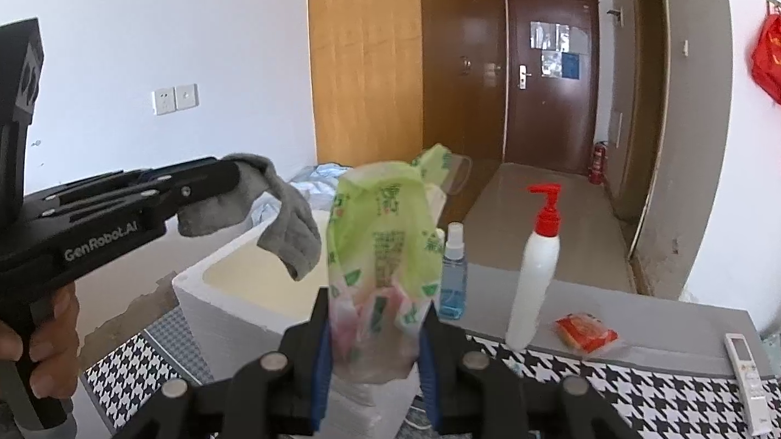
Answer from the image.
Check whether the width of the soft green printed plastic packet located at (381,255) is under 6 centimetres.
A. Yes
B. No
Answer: A. Yes
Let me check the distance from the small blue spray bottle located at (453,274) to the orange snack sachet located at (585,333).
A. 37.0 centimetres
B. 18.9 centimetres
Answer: B. 18.9 centimetres
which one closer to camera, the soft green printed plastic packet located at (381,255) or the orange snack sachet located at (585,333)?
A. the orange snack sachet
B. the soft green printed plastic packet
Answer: B. the soft green printed plastic packet
